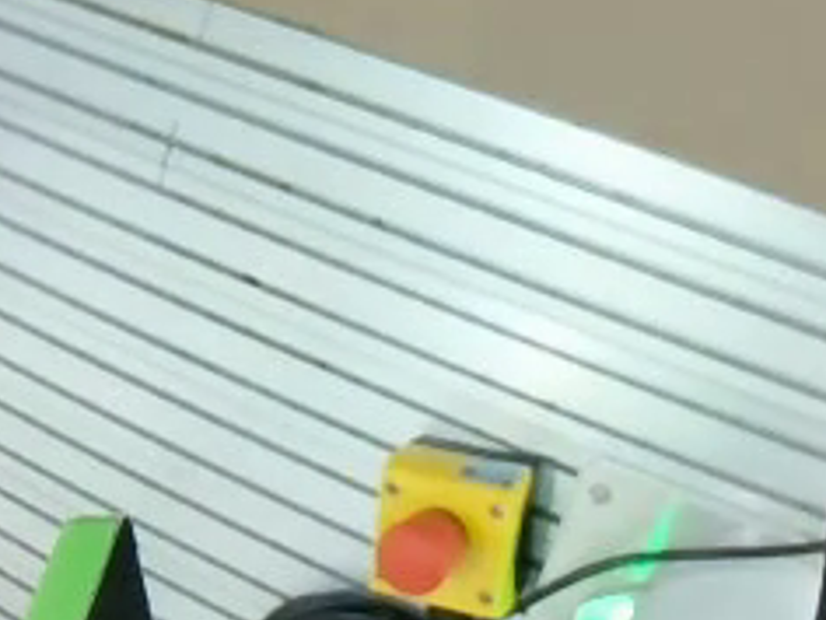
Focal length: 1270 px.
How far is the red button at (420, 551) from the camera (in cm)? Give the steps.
Physical span ~ 4.5 cm
Opposite edges: (390, 582), (452, 520)
Span in the image = sqrt((452 - 390)**2 + (582 - 520)**2) = 88 px
Depth = focal length * physical span / span in the image = 1270 * 4.5 / 88 = 64.9 cm
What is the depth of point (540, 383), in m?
0.678
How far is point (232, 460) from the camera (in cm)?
74.7
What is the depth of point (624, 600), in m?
0.644
